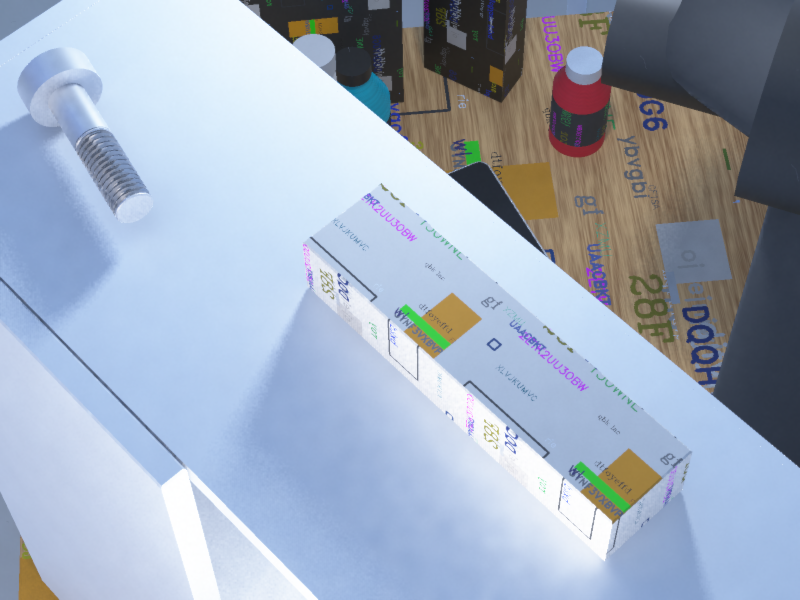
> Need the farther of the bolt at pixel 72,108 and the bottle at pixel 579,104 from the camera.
The bottle is more distant.
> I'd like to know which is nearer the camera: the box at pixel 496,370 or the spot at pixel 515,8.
The box at pixel 496,370 is closer to the camera.
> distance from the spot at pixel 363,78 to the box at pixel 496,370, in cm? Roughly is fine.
That's roughly 65cm.
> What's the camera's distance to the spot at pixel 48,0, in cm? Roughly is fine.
It's 265cm away.
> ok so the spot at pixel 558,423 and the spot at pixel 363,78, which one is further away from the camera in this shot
The spot at pixel 363,78, I'd say.
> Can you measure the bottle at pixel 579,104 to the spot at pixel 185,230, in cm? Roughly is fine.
About 67cm.
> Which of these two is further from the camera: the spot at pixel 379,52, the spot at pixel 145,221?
It's the spot at pixel 379,52.
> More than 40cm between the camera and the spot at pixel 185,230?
Yes.
